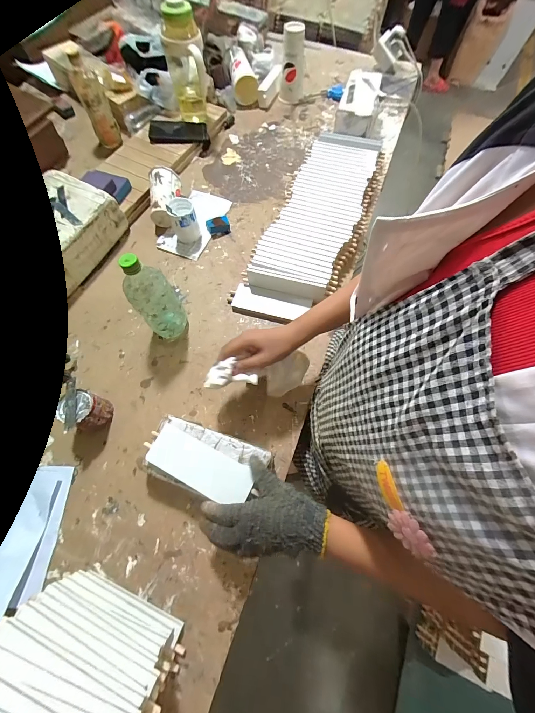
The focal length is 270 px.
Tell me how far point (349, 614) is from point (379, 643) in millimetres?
133

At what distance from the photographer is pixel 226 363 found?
1.431 ft

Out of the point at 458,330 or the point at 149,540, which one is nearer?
the point at 458,330

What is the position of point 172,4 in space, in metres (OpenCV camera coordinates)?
(-0.249, -0.927, 0.721)

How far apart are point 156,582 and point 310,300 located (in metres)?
0.60

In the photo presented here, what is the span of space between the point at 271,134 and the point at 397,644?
76.81 inches

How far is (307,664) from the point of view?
1.03 metres

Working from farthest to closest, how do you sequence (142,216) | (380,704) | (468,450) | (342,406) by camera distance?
(380,704)
(142,216)
(342,406)
(468,450)

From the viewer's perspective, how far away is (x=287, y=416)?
1.769 ft

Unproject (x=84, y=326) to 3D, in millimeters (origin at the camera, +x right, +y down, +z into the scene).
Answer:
(-432, -70, 646)

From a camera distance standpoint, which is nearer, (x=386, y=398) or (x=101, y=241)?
(x=386, y=398)

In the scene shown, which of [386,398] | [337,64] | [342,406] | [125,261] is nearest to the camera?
[386,398]

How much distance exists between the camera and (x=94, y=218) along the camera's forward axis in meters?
0.65

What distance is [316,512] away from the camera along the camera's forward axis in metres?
0.36

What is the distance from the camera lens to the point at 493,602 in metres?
0.19

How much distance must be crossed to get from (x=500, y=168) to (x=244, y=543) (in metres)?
0.46

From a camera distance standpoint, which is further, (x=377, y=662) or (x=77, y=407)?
(x=377, y=662)

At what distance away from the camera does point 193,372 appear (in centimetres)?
58.5

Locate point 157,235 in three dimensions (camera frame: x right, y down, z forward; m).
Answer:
(-0.307, -0.338, 0.764)

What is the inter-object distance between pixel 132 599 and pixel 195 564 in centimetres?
10.0

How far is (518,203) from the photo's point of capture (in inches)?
7.12

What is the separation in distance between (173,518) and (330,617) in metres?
1.05

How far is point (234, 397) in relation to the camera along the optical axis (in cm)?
55.4
